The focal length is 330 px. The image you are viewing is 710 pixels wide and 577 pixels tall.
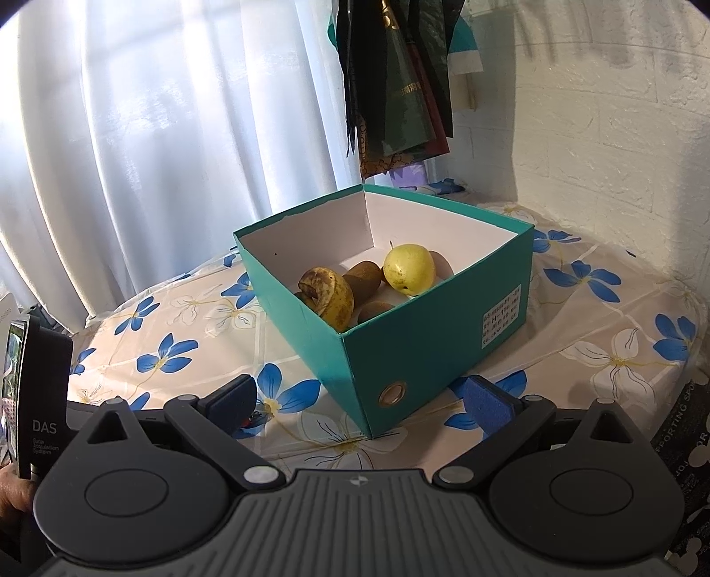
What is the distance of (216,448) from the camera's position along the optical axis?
6.3 cm

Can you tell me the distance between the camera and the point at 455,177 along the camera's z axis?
2.337 feet

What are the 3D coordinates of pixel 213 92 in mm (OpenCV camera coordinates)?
(-287, -407, 516)

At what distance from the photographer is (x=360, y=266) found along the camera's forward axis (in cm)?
40.4

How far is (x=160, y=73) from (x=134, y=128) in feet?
0.40

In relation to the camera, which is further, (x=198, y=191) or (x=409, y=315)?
(x=198, y=191)

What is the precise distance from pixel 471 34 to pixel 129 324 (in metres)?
0.77

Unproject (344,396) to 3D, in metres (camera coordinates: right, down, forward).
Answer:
(-0.011, 0.074, 0.246)

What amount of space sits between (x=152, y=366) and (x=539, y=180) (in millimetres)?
677

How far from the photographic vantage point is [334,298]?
31.1cm

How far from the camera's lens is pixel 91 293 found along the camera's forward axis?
0.54 meters

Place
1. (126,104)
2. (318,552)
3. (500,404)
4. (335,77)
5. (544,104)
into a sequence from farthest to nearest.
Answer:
(335,77) → (126,104) → (544,104) → (500,404) → (318,552)

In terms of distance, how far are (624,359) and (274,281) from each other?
335mm

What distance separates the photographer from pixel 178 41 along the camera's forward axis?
16.81 inches

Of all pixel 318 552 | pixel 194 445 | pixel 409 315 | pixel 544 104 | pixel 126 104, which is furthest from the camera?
pixel 126 104

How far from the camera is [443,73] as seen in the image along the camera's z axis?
38.4 centimetres

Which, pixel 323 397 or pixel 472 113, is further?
pixel 472 113

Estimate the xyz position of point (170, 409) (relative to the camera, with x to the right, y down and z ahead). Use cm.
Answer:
(-5.2, 3.0, 7.6)

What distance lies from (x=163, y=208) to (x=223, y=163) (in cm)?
15.8

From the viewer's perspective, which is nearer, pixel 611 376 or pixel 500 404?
pixel 500 404

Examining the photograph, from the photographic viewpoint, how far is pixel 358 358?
7.88 inches

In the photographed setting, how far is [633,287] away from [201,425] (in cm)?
45.8

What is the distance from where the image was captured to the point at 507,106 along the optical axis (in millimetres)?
474
